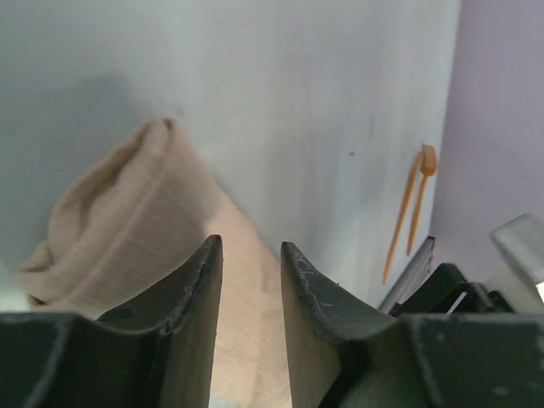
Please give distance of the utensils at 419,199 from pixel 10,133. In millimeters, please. roughly 543 mm
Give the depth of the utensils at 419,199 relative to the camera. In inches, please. About 22.0 in.
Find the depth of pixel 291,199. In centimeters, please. About 26.0 cm from the camera.
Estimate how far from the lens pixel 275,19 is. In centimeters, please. The depth is 20.5 cm.
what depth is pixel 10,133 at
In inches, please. That's 4.3 in.
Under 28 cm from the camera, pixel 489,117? no
